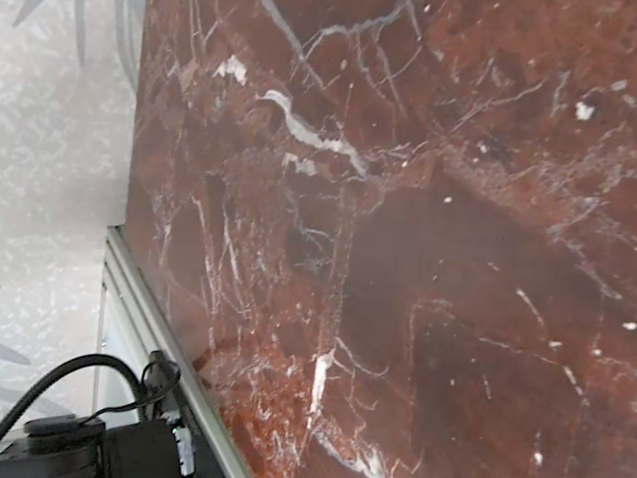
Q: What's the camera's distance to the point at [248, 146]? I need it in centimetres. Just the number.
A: 39.9
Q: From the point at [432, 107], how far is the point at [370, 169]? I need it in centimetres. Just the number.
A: 4.8
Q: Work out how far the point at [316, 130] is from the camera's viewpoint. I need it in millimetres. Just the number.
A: 330
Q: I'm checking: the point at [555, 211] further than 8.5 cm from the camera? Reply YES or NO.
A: YES.
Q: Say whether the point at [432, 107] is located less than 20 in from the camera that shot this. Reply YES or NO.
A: YES.
